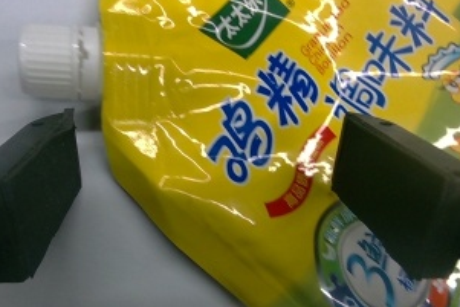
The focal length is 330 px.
If the glossy yellow spouted plastic pouch and the white cap at [58, 48] were accidentally swapped, on which side of the glossy yellow spouted plastic pouch would the white cap at [58, 48] then be, right or left?
A) right
B) left
A) right
If a scanner bar swept this photo starting at its right side, which would it pass over sooner, the white cap at [58, 48] or the glossy yellow spouted plastic pouch?
A) the glossy yellow spouted plastic pouch
B) the white cap
A) the glossy yellow spouted plastic pouch
